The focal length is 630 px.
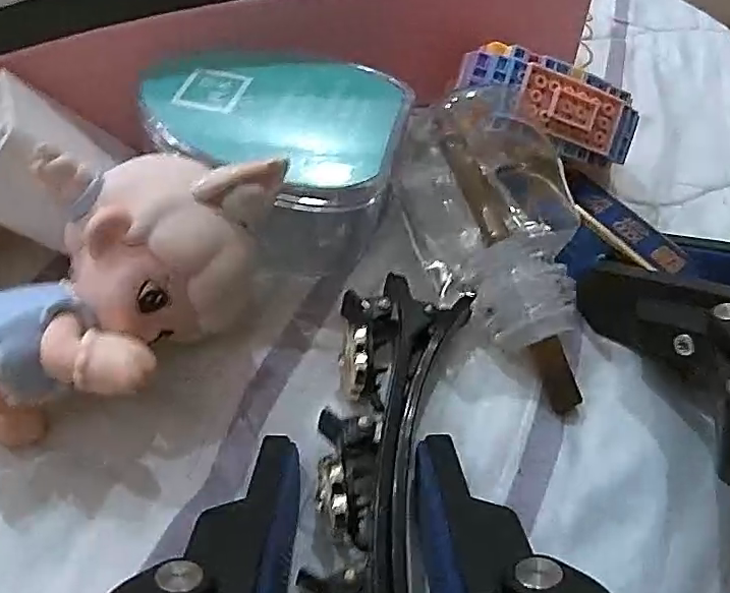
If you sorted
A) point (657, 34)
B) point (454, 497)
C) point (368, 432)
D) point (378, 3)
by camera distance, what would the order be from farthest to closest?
1. point (657, 34)
2. point (378, 3)
3. point (368, 432)
4. point (454, 497)

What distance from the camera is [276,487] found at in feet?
0.34

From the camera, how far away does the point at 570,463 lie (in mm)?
123

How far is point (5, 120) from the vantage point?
116 millimetres

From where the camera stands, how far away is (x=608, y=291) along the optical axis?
13.9cm

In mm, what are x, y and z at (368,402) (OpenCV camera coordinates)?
(1, 22, 129)

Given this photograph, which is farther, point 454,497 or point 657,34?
point 657,34

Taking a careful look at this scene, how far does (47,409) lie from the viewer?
12.3 cm

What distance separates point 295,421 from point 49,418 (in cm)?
5.4

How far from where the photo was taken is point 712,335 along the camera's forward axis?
11.0 cm

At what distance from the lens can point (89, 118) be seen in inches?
6.14

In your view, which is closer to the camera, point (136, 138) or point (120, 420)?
point (120, 420)

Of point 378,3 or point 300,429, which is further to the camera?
point 378,3

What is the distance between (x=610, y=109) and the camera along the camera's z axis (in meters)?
0.15

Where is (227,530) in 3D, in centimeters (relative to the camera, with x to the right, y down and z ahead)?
(-2.1, 3.7, 9.2)

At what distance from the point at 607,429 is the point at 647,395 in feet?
0.05

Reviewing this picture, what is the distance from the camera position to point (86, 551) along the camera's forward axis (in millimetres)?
103

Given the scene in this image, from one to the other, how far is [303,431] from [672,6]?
0.30 meters

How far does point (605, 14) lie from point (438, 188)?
191mm

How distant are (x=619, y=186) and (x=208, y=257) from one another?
130mm

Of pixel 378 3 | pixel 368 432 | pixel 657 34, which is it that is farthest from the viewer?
pixel 657 34

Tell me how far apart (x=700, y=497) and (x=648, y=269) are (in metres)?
0.05

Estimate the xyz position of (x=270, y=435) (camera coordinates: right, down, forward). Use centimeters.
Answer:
(-1.8, 2.7, 11.8)
